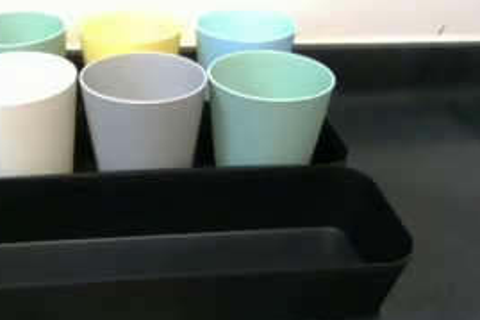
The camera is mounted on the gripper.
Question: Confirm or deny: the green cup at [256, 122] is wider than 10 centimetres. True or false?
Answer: false

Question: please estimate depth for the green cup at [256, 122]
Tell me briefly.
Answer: Its depth is about 33.0 centimetres.

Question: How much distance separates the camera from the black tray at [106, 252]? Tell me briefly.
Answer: About 33.8 centimetres.

